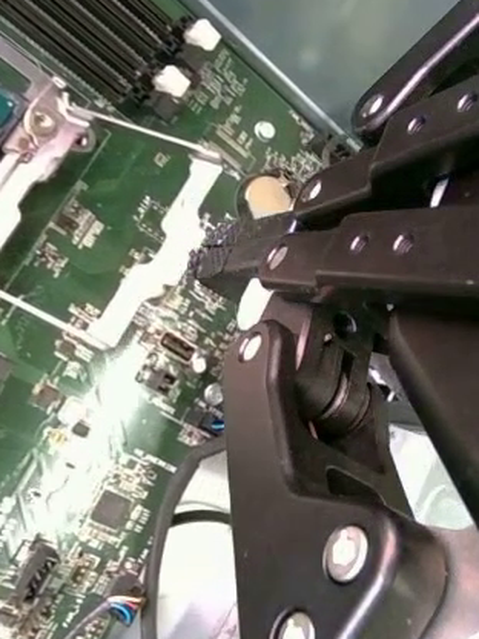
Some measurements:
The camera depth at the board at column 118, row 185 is 20.7 centimeters.
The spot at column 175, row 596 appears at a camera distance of 23.8 centimeters.
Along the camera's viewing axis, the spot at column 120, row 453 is 21.2 centimeters out.
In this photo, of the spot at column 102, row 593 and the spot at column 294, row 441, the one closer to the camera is the spot at column 294, row 441.
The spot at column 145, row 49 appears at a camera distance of 20.4 centimeters.
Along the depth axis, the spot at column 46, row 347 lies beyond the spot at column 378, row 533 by 13.2 centimeters.
